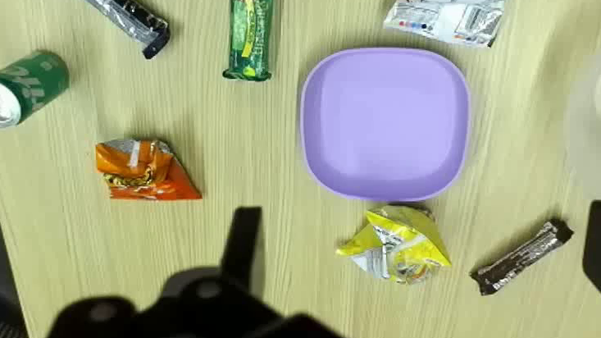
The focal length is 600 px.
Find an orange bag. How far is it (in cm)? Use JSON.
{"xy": [141, 169], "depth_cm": 70.1}
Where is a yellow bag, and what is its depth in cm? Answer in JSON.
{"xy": [396, 249], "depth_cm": 68.3}
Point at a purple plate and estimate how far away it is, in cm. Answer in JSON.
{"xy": [385, 102], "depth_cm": 67.3}
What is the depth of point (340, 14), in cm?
63.5
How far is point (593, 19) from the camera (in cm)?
60.6
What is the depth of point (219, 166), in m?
0.741
